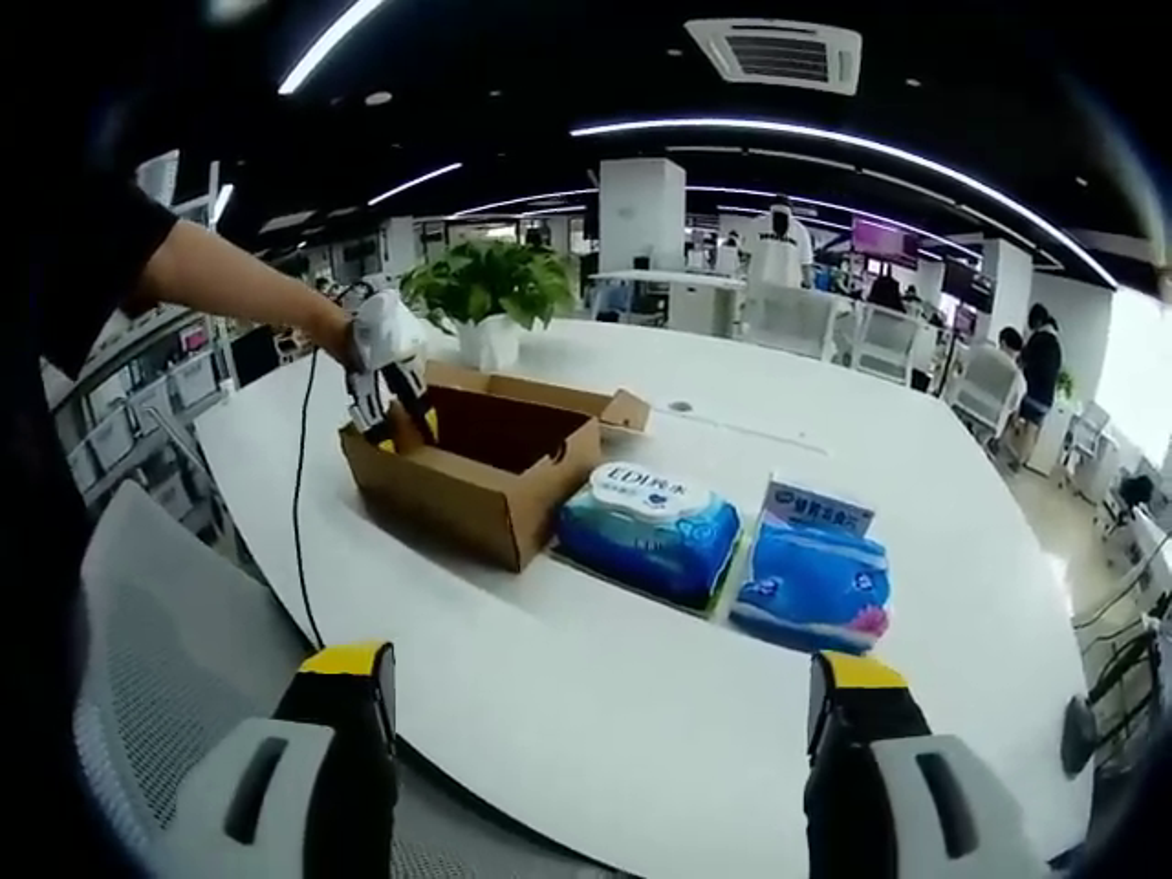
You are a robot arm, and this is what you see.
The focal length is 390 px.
width of the smaller blue pack at <652, 531> in scene (centimeters) = 9.9
the smaller blue pack at <652, 531> actual length (centimeters) = 14.2
line length the smaller blue pack at <652, 531> to the potted plant at <495, 288> (centimeters) = 63.4
